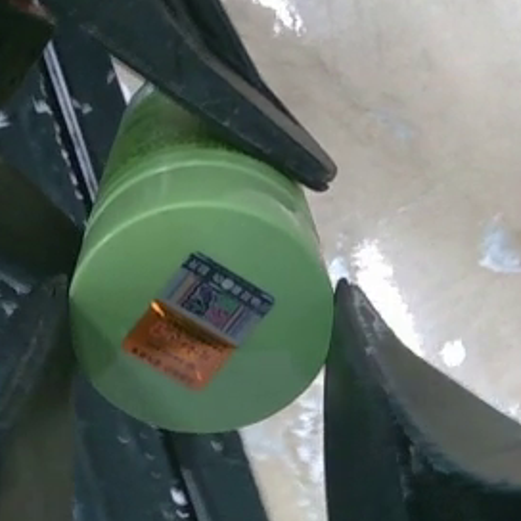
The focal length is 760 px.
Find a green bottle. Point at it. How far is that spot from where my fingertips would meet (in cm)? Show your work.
Where the fingertips would meet: at (205, 298), depth ≈ 14.9 cm
Green bottle: at (200, 292), depth ≈ 13.3 cm
Forward = object depth - fingertip depth = 13.3 - 14.9 = -1.6 cm
Right of the fingertips ≈ -0.1 cm
Down from the fingertips ≈ -0.3 cm
Distance = √(forward² + right² + down²) = √((-1.6)² + (-0.1)² + (-0.3)²) = 1.6 cm
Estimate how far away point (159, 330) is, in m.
0.14
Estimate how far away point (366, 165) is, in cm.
33.4
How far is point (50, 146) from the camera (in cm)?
40.5
